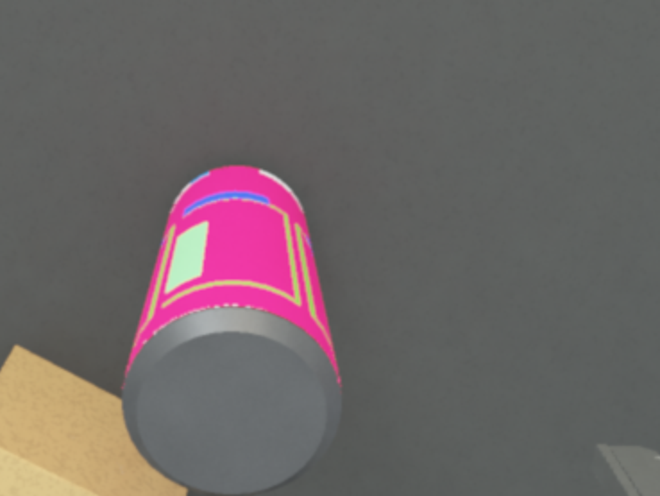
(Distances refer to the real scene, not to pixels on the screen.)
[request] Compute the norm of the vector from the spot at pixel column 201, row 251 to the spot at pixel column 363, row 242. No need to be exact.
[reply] Approx. 11 cm
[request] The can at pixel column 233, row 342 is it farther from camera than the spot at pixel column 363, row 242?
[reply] No
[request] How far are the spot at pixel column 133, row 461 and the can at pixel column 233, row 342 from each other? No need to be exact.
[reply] Approx. 15 cm
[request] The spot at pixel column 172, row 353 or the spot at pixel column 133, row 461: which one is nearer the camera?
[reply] The spot at pixel column 172, row 353
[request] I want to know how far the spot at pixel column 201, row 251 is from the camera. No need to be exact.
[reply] Approx. 22 cm
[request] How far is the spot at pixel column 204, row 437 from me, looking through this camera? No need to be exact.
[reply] Approx. 19 cm
